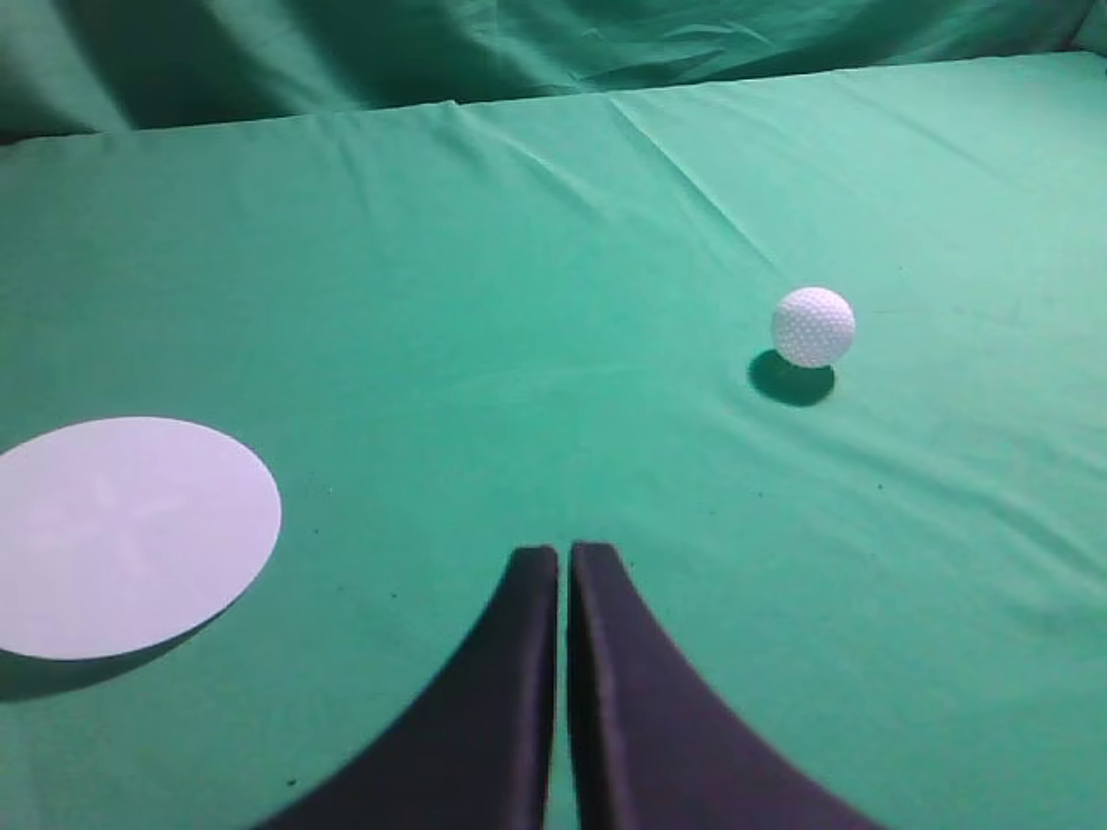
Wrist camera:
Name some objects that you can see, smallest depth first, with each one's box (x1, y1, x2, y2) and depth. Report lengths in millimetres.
white round plate: [0, 417, 280, 659], 321 mm
white golf ball: [771, 287, 856, 368], 402 mm

